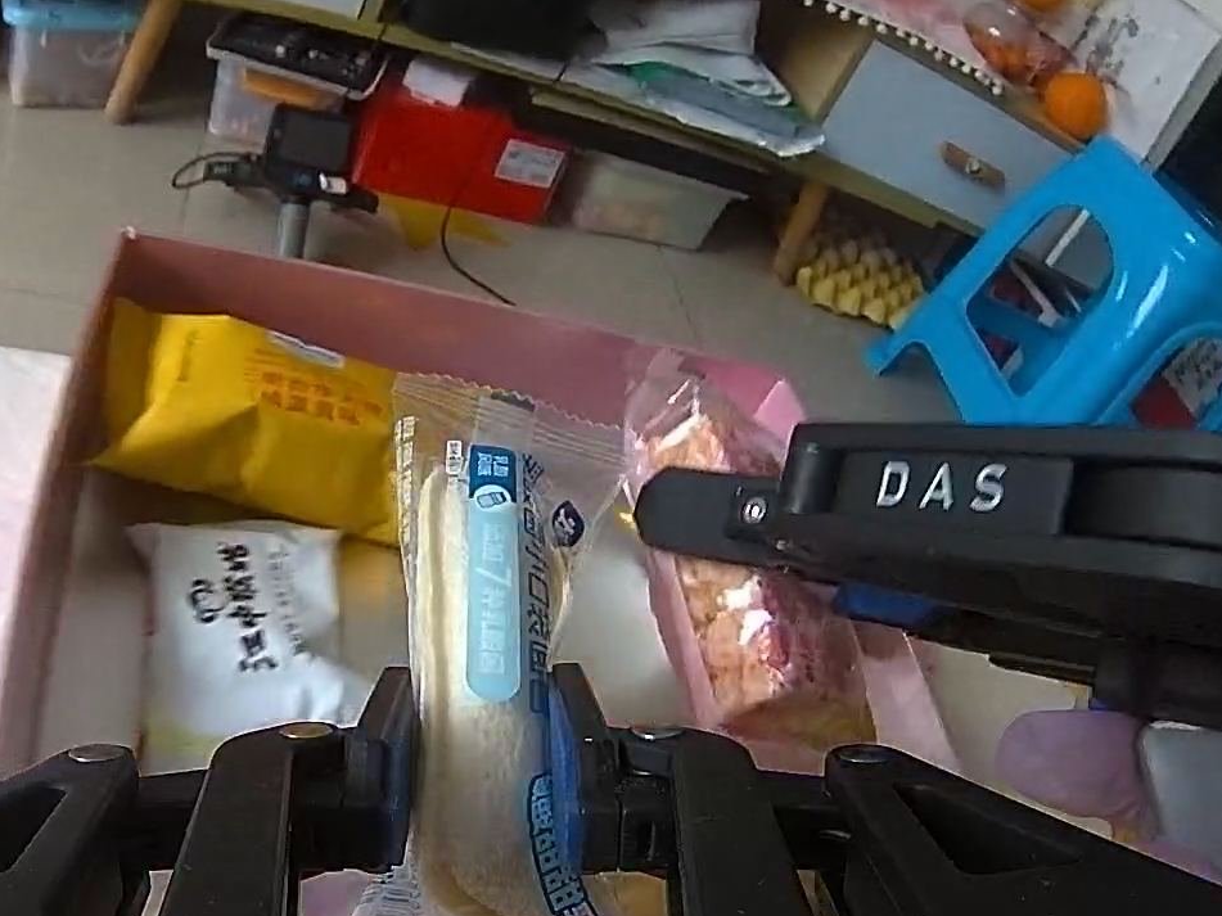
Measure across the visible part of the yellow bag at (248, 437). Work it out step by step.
Actual span ≈ 4.8 cm
Endpoints: (233, 505), (272, 337)
Span in the image = √((272 − 233)² + (505 − 337)²) = 172 px
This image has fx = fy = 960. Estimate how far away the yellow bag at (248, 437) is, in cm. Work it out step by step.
Depth = focal length × actual span ÷ span in the image = 960 × 4.8 ÷ 172 = 26.8 cm
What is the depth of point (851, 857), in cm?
8.0
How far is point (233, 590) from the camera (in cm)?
23.2
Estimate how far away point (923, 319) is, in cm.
115.1
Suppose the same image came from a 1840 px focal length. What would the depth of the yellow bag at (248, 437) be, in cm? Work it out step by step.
Depth = focal length × actual span ÷ span in the image = 1840 × 4.8 ÷ 172 = 51.3 cm
